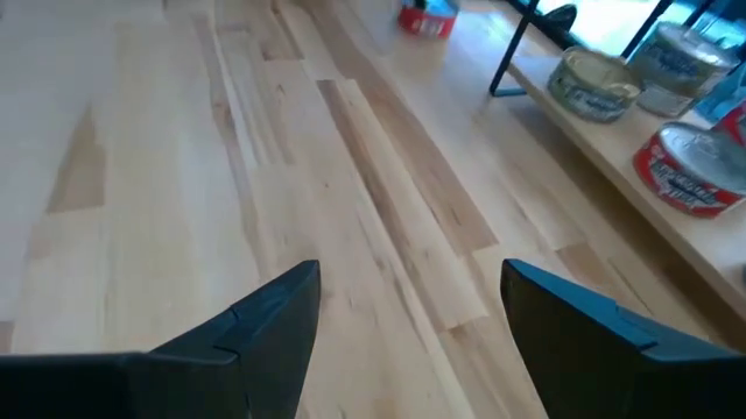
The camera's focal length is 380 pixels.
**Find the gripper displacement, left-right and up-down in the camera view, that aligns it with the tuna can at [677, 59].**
Right 11.0 inches / up 2.5 inches.

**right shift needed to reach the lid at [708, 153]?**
Yep.

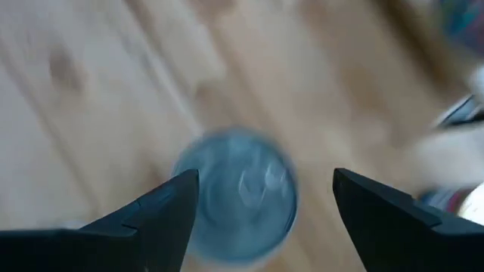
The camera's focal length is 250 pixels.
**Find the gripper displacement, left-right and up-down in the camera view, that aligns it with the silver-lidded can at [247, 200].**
Left 0.4 inches / down 2.2 inches.

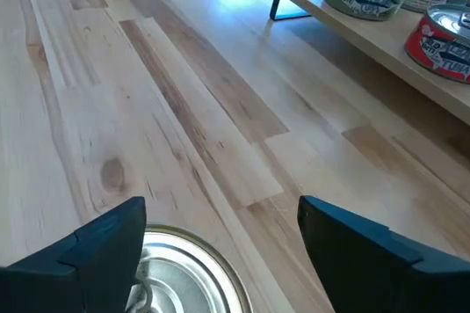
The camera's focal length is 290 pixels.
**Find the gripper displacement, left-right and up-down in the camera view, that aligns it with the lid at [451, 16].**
Right 8.7 inches / up 3.4 inches.

